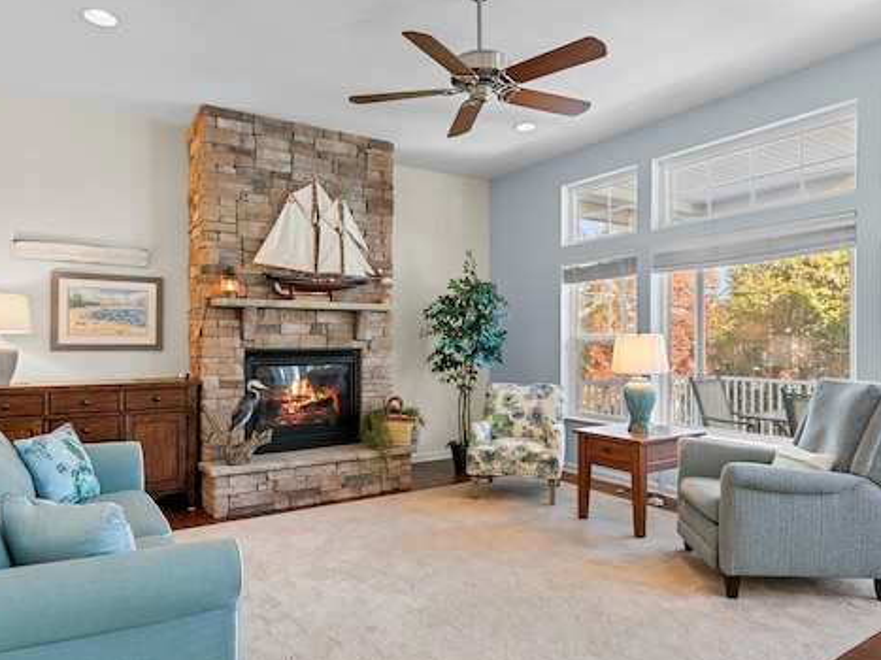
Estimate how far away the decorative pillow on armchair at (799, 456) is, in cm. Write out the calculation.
Edge pixels: (774, 454), (835, 461)
Actual size ≈ 31.4 cm
Apparent size = √((835 - 774)² + (461 - 454)²) = 61 px
Focal length ≈ 620 px
Depth = focal length × actual size / apparent size = 620 × 31.4 / 61 = 319.1 cm
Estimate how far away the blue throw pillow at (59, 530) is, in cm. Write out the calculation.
Edge pixels: (3, 531), (126, 516)
Actual size ≈ 34.0 cm
Apparent size = √((126 - 3)² + (531 - 516)²) = 124 px
Depth = focal length × actual size / apparent size = 620 × 34.0 / 124 = 170.0 cm
